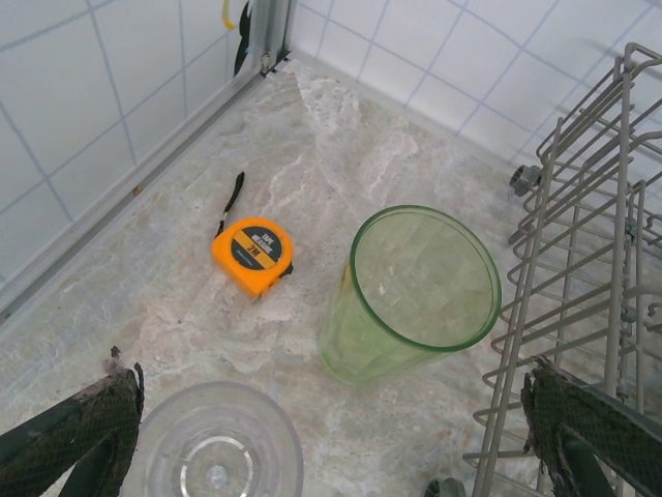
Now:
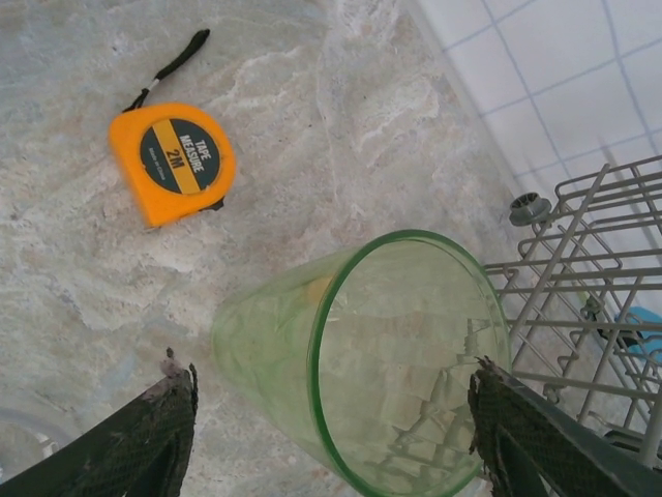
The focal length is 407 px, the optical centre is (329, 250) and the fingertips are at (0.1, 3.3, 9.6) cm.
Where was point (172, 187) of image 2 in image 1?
[258, 267]
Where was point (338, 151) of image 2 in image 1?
[356, 205]
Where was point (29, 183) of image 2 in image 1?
[180, 300]
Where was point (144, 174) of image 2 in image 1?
[239, 266]
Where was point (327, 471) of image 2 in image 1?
[450, 431]
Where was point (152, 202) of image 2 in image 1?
[250, 281]
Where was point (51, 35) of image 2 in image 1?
[163, 216]
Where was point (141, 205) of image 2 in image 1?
[244, 287]
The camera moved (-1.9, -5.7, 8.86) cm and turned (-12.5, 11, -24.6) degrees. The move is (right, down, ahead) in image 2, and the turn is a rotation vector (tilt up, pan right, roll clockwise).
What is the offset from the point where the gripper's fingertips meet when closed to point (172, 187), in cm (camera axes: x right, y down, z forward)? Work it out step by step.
Match in image 1: (258, 267)
Lens distortion: small
Corrected for the turn = (258, 267) rotated by (12.5, -11, 24.6) degrees = (192, 127)
Parallax in y = 127 − 187 = -60 px
Pixels from centre = 127 − 250 = -123 px
Depth = (focal length × move down − pixels from centre × move ahead) ÷ parallax = (407 × (-5.7) − (-123) × 8.86) ÷ (-60) = (-2319.9 − (-1089.78)) ÷ (-60) = -1230.12 ÷ (-60) = 20.5 cm
Right of the camera = (x − centre x) × depth ÷ focal length = (172 − 329) × 20.5 ÷ 407 = -7.9 cm
Down from the camera = (y − centre y) × depth ÷ focal length = (187 − 250) × 20.5 ÷ 407 = -3.2 cm
From the fingertips = (right, down, depth) − fingertips = (-7.9, -3.2, 20.5) − (0.1, 3.3, 9.6) = (-8.0, -6.5, 10.9) cm
Between the fingers? no
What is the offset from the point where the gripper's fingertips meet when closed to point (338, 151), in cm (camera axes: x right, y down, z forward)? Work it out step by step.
Match in image 1: (356, 205)
Lens distortion: small
Corrected for the turn = (356, 205) rotated by (12.5, -11, 24.6) degrees = (316, 113)
Parallax in y = 113 − 151 = -38 px
Pixels from centre = 113 − 250 = -137 px
Depth = (focal length × move down − pixels from centre × move ahead) ÷ parallax = (407 × (-5.7) − (-137) × 8.86) ÷ (-38) = (-2319.9 − (-1213.82)) ÷ (-38) = -1106.08 ÷ (-38) = 29.1 cm
Right of the camera = (x − centre x) × depth ÷ focal length = (338 − 329) × 29.1 ÷ 407 = 0.6 cm
Down from the camera = (y − centre y) × depth ÷ focal length = (151 − 250) × 29.1 ÷ 407 = -7.1 cm
From the fingertips = (right, down, depth) − fingertips = (0.6, -7.1, 29.1) − (0.1, 3.3, 9.6) = (0.5, -10.4, 19.5) cm
Between the fingers? no
